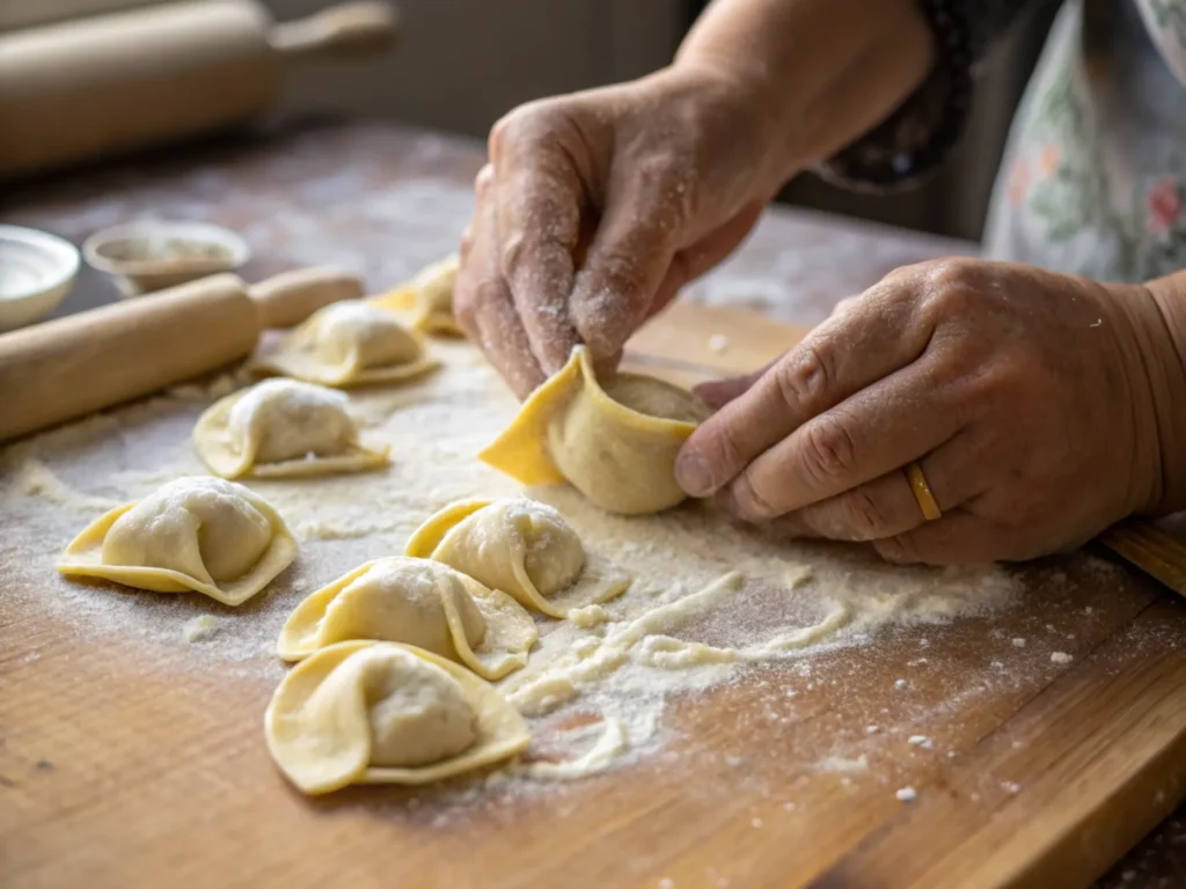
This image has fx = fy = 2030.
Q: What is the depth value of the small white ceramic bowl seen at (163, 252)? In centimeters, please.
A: Estimated at 96.5 cm.
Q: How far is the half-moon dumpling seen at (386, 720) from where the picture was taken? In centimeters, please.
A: Somewhere near 60.8 cm.
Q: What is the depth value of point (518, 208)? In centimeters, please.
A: Depth: 76.1 cm.
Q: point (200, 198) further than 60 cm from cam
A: Yes.
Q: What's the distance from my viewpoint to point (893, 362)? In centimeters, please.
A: It's roughly 68.2 cm from the lens.
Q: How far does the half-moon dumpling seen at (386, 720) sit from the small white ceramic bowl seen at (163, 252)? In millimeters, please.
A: Just about 422 mm.
